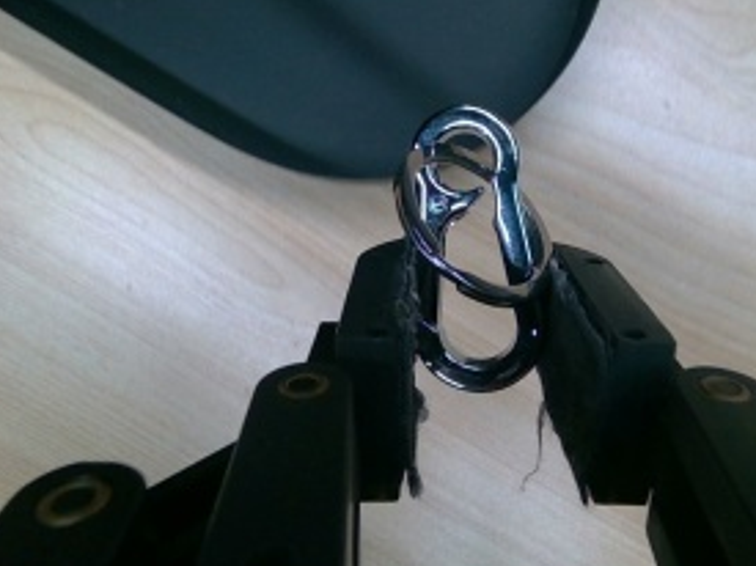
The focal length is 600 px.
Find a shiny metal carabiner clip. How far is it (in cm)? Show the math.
Position in the image: (432, 204)
Edge pixels: (456, 107), (498, 387)
Size in the image = √((498 - 456)² + (387 - 107)²) = 283 px
True size ≈ 4.6 cm
Distance from the camera = focal length · true size / size in the image = 600 · 4.6 / 283 = 9.8 cm
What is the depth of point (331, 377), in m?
0.076
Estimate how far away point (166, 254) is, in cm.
21.1
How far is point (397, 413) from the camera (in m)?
0.079
